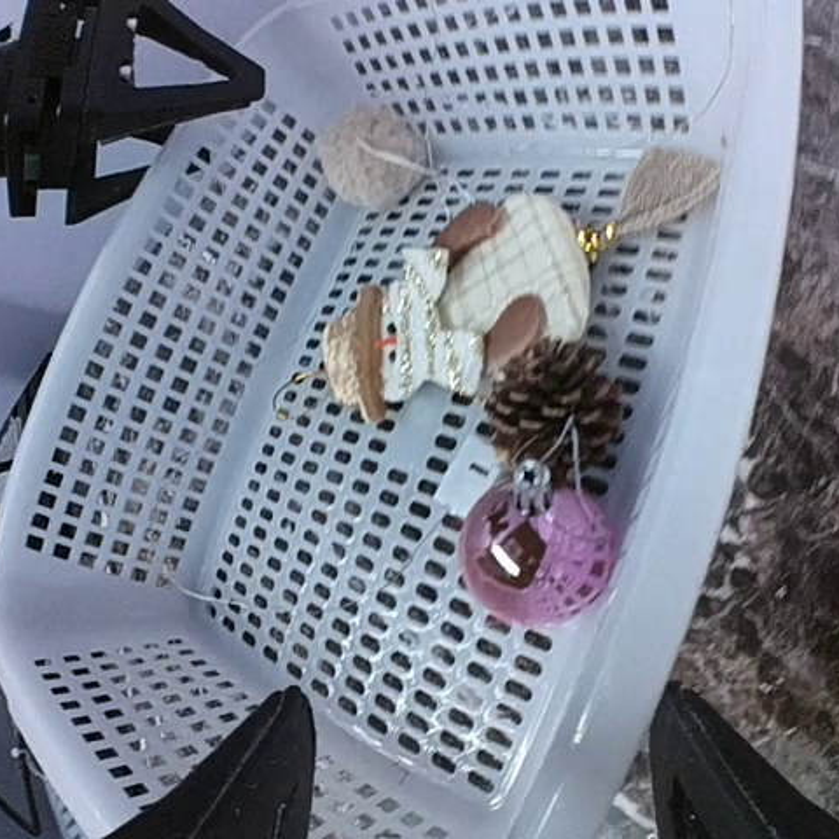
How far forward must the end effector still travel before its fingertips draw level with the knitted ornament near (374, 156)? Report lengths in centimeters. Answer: Around 23.1 cm.
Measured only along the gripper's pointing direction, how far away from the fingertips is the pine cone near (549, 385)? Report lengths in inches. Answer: Around 4.4 in.
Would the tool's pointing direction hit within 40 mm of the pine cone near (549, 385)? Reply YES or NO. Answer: YES.
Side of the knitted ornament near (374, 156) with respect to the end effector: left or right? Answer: Left.
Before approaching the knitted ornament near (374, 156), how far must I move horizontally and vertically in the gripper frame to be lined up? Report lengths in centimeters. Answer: Left 5.2 cm and up 8.7 cm.
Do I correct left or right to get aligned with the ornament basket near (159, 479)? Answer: Left.
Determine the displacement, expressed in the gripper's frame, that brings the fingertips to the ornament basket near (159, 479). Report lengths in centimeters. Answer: Left 14.9 cm, down 4.5 cm and forward 15.0 cm.
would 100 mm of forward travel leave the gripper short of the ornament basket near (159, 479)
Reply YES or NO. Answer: YES.
